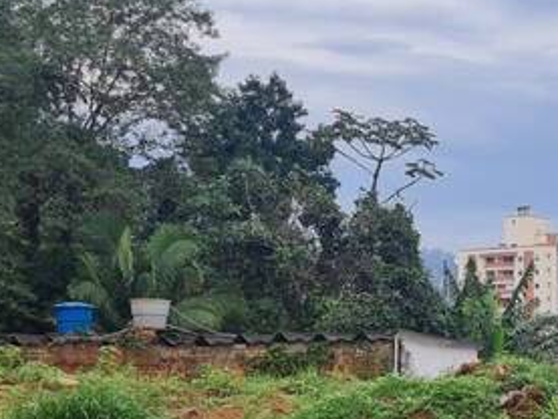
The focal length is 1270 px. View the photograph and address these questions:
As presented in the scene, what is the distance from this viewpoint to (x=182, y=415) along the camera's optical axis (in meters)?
10.9

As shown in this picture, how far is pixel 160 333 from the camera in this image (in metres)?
17.8

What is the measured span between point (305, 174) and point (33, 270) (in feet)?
28.3

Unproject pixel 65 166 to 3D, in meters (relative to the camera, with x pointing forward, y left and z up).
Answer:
(27.01, 4.40, 0.88)

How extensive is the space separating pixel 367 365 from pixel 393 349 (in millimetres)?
664

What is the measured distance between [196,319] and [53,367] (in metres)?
8.35

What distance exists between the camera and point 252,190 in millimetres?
29559

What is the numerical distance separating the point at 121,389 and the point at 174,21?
1874 centimetres

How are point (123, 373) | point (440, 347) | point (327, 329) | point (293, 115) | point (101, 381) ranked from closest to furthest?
point (101, 381) → point (123, 373) → point (440, 347) → point (327, 329) → point (293, 115)

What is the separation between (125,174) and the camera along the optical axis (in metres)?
28.5

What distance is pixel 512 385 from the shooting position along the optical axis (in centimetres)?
899

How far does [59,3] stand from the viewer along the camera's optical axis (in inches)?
1126

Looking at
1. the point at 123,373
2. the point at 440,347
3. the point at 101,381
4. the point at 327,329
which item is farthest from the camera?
the point at 327,329

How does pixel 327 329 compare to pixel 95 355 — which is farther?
pixel 327 329

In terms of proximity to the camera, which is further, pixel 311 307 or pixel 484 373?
pixel 311 307

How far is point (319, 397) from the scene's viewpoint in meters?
10.4

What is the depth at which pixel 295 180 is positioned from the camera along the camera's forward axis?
3001 cm

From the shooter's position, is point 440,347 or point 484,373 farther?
point 440,347

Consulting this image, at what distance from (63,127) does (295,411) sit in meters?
19.3

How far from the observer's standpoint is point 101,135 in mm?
29352

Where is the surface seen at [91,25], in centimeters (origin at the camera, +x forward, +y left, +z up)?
(2829, 401, 396)

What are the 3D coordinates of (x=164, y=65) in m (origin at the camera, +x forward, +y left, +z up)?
(29.05, 2.54, 3.20)

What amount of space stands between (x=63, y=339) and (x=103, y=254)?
924cm
